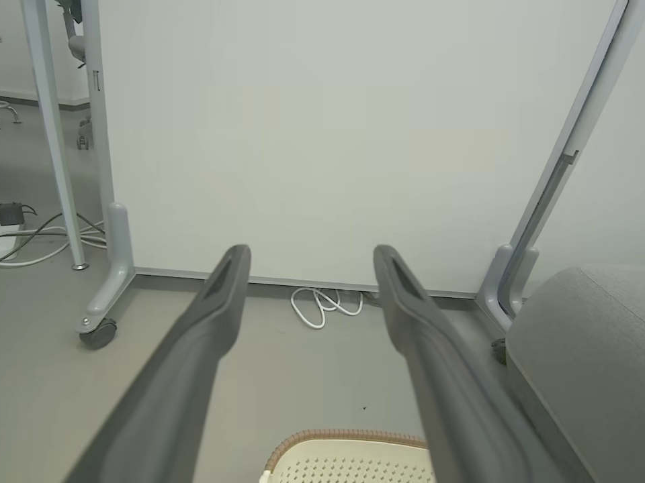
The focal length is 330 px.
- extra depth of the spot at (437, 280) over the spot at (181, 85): 0.279 metres.
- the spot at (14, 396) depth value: 0.551 metres.
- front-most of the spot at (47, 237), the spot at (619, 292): The spot at (619, 292).
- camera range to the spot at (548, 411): 0.552 metres.
